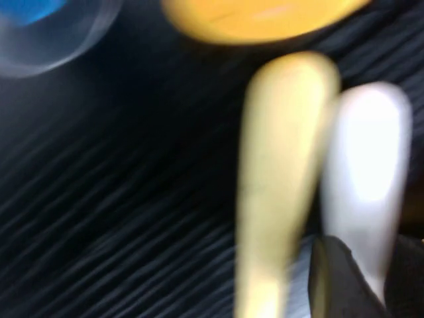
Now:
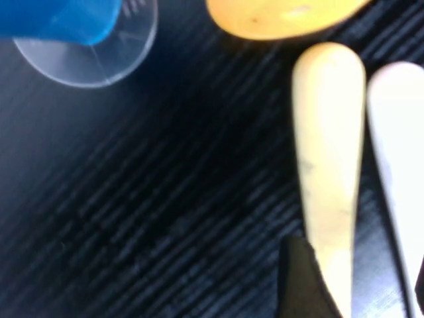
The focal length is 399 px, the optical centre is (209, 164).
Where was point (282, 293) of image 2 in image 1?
on the gripper
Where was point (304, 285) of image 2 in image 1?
on the gripper
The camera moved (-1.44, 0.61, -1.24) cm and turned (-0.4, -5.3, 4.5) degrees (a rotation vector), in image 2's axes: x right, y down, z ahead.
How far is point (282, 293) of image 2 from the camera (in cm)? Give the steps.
In image 1: it moves with the camera, so can't triangulate
Depth by eye ≈ 8.2 cm
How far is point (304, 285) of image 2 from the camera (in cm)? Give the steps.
In image 1: it moves with the camera, so can't triangulate
Depth by eye ≈ 8.4 cm
